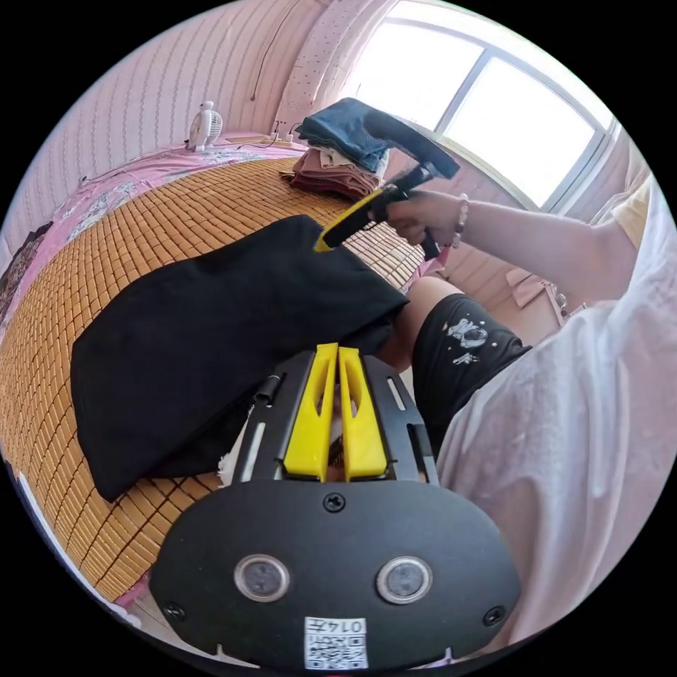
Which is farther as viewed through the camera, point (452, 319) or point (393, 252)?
point (393, 252)

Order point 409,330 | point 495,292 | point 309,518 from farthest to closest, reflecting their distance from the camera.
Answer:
point 495,292, point 409,330, point 309,518

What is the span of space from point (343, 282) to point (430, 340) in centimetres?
17.8

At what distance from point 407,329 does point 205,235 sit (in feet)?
1.564

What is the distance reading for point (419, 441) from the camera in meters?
0.067

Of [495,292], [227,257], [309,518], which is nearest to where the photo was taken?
[309,518]

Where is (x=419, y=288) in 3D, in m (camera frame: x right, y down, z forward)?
(0.184, -0.114, 0.426)

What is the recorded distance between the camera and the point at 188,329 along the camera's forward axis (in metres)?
0.212

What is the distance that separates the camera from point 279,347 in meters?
0.241

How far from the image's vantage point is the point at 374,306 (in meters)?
0.296

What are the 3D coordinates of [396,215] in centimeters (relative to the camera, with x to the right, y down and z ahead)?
(7.5, -16.1, 22.9)

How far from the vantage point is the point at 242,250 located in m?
0.293

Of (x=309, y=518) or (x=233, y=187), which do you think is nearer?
(x=309, y=518)

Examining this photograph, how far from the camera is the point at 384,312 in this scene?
0.962 feet

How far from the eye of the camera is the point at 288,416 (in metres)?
0.074

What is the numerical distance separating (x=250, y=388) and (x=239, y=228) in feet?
1.171

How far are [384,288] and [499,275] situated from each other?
1.514 meters

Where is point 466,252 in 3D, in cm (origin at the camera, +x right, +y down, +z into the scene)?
(98.0, -67.2, 128.5)

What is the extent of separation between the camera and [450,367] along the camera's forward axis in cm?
27.2

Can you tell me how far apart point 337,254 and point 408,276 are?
0.634 ft

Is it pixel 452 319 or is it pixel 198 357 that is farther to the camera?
pixel 452 319

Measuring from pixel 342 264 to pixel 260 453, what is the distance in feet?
1.062

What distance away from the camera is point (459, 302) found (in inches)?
13.30
